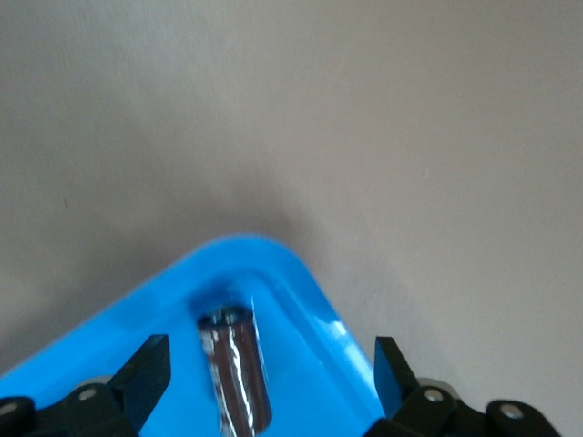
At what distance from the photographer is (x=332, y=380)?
0.206 meters

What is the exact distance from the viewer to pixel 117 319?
0.157 m

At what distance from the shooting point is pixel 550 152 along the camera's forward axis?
0.212m

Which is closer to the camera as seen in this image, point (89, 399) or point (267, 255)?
point (89, 399)

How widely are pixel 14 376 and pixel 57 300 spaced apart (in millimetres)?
40

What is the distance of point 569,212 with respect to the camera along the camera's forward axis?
0.220 metres

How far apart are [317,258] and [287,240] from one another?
0.79 inches

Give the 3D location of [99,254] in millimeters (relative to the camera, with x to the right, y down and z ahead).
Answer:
(-102, 17, 183)

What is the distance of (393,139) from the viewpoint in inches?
7.77

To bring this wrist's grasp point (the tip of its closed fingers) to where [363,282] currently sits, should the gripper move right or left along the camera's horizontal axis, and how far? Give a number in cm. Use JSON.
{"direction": "right", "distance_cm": 5.1}

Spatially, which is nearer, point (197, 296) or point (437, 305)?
point (197, 296)

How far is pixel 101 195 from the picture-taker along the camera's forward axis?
7.06 inches

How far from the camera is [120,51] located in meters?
0.172

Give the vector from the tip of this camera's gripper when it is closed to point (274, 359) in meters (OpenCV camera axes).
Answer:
(-0.001, 0.016, 0.037)

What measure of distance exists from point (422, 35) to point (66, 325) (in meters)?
0.247

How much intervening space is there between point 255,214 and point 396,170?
0.273 ft

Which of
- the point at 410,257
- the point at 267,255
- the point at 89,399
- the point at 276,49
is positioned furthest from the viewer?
the point at 410,257

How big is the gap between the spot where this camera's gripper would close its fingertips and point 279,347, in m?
0.038

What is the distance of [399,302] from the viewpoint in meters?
0.211

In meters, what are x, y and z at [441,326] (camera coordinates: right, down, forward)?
(0.091, 0.064, 0.217)

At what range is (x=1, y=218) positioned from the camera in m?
0.174

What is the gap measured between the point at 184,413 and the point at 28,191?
145 millimetres

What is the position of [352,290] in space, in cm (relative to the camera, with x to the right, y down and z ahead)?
(3.4, 4.0, 20.6)

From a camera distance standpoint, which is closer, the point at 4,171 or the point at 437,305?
the point at 4,171

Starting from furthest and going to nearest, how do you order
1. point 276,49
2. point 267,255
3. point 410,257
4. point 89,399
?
point 410,257, point 276,49, point 267,255, point 89,399

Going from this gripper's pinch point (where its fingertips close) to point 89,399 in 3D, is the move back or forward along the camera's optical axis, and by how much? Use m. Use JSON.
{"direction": "back", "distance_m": 0.062}

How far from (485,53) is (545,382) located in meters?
0.215
